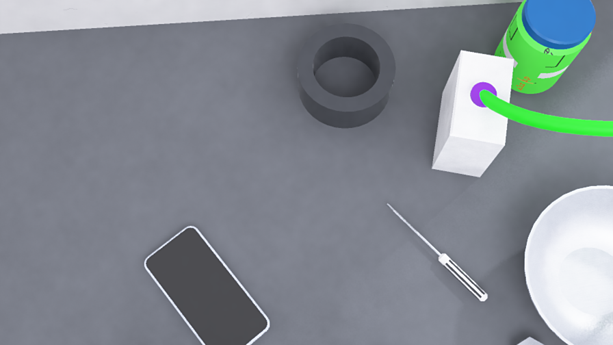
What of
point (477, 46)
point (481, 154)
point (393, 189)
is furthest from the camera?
point (477, 46)

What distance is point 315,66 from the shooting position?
78.5 centimetres

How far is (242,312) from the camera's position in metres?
0.703

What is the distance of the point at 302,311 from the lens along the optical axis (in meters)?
0.711

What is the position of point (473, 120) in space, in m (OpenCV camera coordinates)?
(0.167, -0.052, 0.666)

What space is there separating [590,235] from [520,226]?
0.074 meters

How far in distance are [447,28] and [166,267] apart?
439mm

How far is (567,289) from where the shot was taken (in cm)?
71.4

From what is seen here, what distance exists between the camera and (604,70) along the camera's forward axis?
800mm

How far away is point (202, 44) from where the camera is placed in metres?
0.814

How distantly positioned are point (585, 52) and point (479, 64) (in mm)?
205

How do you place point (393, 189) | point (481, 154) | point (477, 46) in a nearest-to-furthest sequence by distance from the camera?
point (481, 154)
point (393, 189)
point (477, 46)

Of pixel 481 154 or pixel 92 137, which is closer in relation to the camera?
pixel 481 154

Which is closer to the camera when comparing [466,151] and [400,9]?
[466,151]

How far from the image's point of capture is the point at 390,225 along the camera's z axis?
74.1 cm

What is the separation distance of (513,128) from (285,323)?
13.56 inches

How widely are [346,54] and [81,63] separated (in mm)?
320

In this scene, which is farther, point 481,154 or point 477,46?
point 477,46

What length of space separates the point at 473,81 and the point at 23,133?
1.676 feet

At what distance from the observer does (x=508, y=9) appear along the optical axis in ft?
2.715

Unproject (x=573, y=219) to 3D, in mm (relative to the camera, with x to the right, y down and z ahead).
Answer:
(289, 51, 721)

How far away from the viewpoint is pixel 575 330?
27.08 inches

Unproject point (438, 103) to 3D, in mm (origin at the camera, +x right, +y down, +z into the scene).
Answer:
(156, -82, 788)
